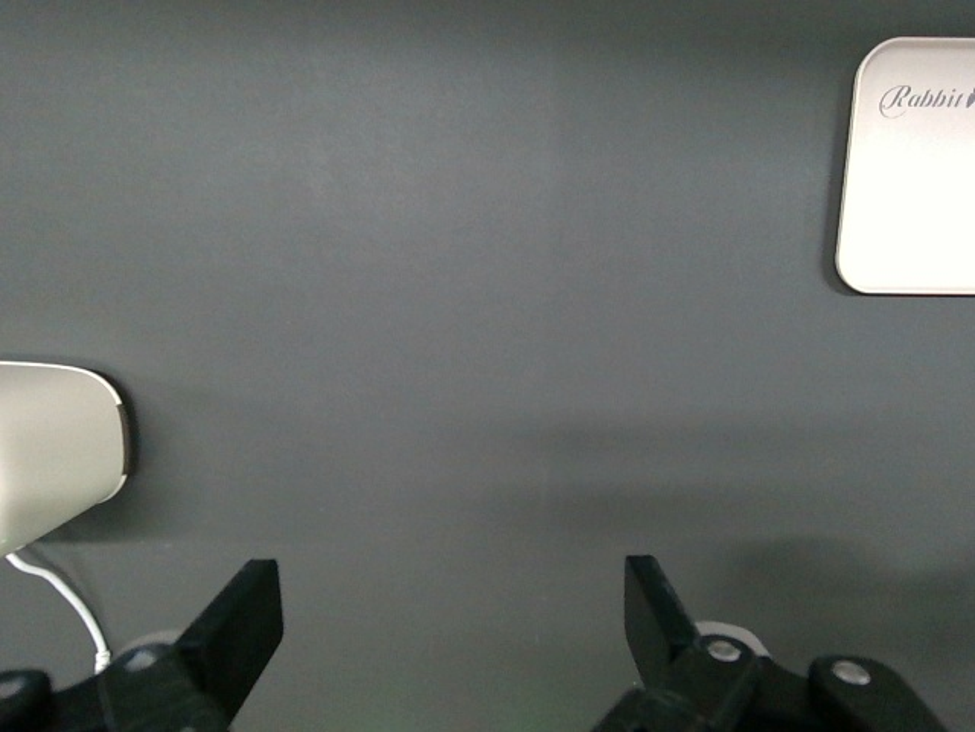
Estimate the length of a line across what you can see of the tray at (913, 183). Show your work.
Physical size ≈ 22.8 cm
Opposite edges: (904, 37), (904, 295)
Size in the image = 295 − 37 = 258 px
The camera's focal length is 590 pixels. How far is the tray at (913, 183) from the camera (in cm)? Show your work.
Depth = focal length × physical size / size in the image = 590 × 22.8 / 258 = 52.1 cm
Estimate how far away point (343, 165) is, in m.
0.538
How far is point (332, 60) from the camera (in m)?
0.523
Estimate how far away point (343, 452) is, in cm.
58.5
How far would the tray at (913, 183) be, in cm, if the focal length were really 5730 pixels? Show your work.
Depth = focal length × physical size / size in the image = 5730 × 22.8 / 258 = 506.4 cm
